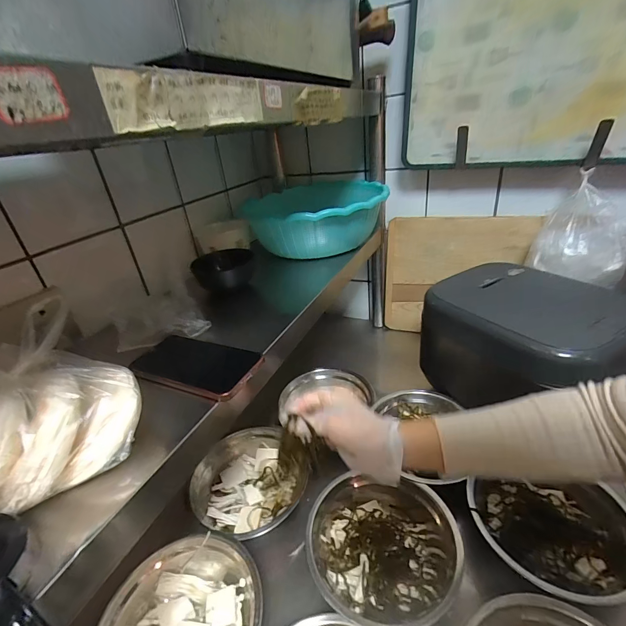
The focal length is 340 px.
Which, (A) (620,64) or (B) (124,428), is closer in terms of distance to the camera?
(B) (124,428)

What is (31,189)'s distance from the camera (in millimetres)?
521

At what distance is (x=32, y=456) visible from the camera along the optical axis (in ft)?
0.790

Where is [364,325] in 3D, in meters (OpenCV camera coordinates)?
(0.157, 0.037, 1.021)

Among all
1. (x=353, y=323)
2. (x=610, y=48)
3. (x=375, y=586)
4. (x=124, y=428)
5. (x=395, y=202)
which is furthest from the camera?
(x=353, y=323)

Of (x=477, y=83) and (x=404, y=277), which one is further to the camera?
(x=404, y=277)

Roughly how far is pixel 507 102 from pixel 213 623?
954mm

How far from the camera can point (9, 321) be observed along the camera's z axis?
438mm

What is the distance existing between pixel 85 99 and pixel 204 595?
0.551 metres

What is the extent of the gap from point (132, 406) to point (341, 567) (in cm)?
35.3

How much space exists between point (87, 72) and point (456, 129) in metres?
0.670

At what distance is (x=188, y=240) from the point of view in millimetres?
710

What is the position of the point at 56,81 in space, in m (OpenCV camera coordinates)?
(-0.139, -0.125, 0.183)

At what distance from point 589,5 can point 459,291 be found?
0.536 metres

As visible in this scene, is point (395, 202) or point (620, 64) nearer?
point (620, 64)

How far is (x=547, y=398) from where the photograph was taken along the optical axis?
0.347 m

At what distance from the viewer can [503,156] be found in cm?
67.0

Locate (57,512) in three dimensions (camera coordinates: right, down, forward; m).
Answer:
(-0.207, 0.161, 0.272)

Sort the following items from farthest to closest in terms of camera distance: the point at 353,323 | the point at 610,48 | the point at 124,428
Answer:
the point at 353,323 → the point at 610,48 → the point at 124,428

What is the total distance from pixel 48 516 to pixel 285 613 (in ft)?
1.006

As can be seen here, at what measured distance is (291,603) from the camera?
1.387 ft

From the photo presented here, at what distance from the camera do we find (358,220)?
2.085 feet

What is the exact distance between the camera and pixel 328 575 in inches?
16.92
